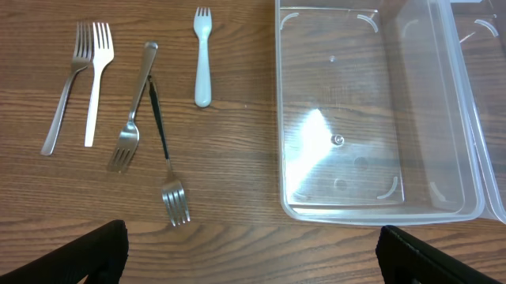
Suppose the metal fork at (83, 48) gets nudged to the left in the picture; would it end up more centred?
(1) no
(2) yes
1
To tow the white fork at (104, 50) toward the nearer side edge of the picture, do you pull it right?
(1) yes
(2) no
2
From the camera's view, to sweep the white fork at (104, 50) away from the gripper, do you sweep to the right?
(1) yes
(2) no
2
